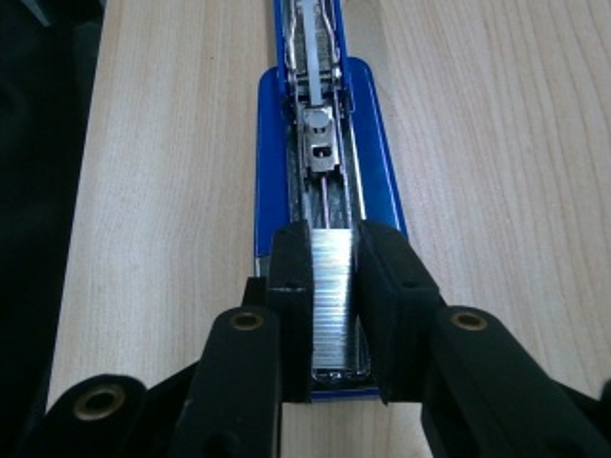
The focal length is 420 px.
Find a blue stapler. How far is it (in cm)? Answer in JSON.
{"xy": [325, 178], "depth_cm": 13.9}
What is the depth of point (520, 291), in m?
0.148
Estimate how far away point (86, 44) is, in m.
0.322
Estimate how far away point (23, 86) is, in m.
0.230
